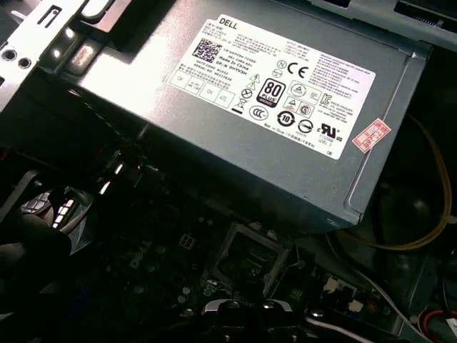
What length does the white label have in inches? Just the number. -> 3
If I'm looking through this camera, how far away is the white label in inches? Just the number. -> 5
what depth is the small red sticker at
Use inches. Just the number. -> 4
